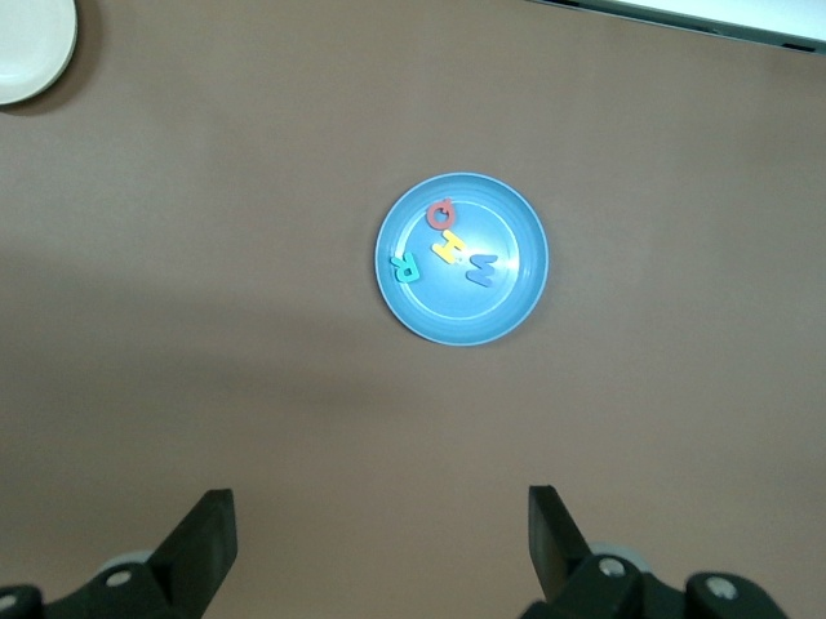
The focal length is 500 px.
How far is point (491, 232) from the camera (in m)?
0.583
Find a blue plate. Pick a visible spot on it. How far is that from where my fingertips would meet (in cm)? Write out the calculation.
Where the fingertips would meet: pixel (383, 493), depth ~ 16.4 cm
Blue plate: pixel (462, 258), depth ~ 58.5 cm
Forward = object depth - fingertip depth = 58.5 - 16.4 = 42.1 cm
Right of the fingertips ~ 6.5 cm
Down from the fingertips ~ -12.2 cm
Straight-line distance = sqrt(forward**2 + right**2 + down**2) = sqrt(42.1**2 + 6.5**2 + (-12.2)**2) = 44.3 cm
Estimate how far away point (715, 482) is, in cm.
60.1
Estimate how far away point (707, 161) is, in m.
0.579
